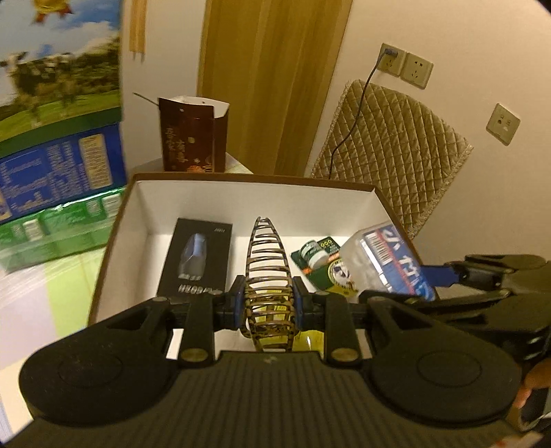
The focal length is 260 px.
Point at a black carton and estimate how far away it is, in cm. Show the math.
Location: (196, 258)
Opposite edges: (166, 256), (227, 263)
Size in the image = √((227 - 166)² + (263 - 256)²) = 61 px
True size ≈ 7.5 cm
Depth = focal length × true size / size in the image = 260 × 7.5 / 61 = 32.0 cm
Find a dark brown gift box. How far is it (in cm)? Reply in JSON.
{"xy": [191, 134], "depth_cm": 37.1}
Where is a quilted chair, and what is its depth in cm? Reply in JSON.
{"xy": [388, 148], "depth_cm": 67.5}
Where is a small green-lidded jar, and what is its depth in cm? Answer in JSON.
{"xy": [311, 253], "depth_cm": 35.7}
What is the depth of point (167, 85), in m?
0.58
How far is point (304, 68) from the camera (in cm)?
64.2
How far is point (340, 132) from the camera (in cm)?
75.8
